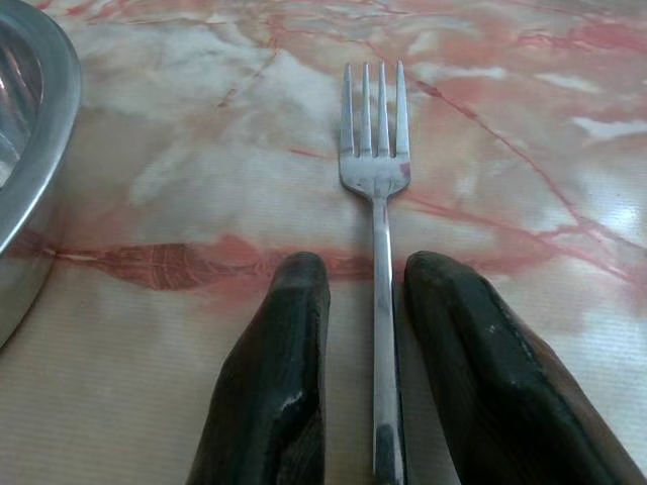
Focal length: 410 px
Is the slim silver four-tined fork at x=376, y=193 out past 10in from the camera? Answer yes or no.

no

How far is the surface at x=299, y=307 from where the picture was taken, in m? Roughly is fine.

0.07m

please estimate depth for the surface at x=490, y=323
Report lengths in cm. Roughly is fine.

6cm

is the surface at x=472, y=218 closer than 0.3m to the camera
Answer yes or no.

yes

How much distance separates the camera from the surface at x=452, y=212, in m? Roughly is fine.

0.13m

